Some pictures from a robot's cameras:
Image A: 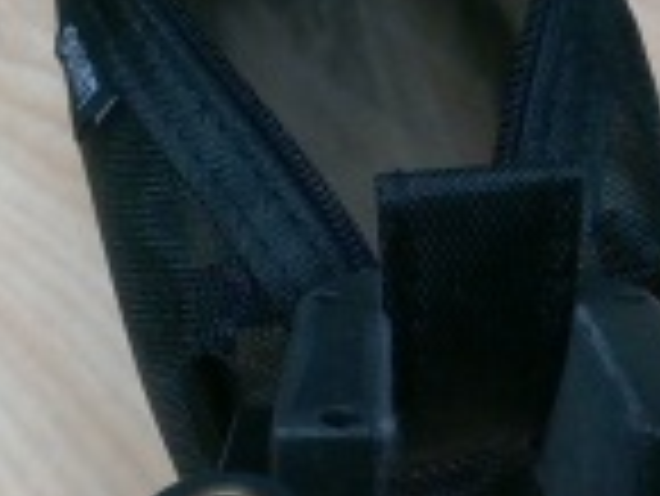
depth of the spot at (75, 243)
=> roughly 8.3in
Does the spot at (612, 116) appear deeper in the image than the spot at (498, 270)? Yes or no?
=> yes
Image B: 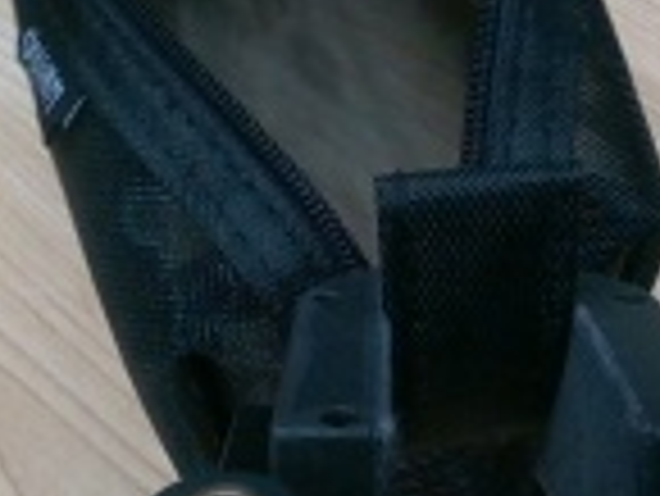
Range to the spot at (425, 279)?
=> roughly 3.5in
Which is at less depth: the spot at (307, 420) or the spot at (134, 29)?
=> the spot at (307, 420)
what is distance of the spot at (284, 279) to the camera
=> roughly 3.8in
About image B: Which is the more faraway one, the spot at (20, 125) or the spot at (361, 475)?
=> the spot at (20, 125)
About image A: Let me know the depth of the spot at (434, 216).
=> roughly 3.4in
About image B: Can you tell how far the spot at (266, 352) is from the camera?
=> roughly 3.8in
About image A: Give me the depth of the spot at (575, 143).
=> roughly 4.3in
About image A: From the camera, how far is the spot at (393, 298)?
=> roughly 3.5in
